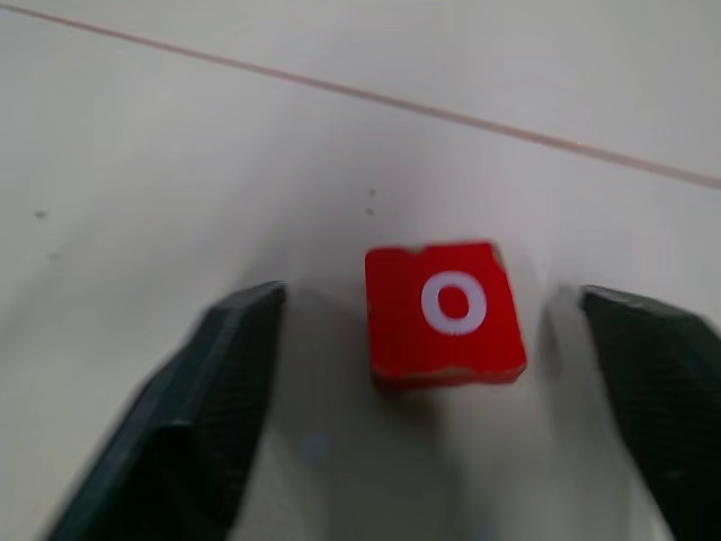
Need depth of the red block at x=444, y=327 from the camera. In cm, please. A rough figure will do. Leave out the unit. 9
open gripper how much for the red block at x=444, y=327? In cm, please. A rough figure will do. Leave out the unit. 3
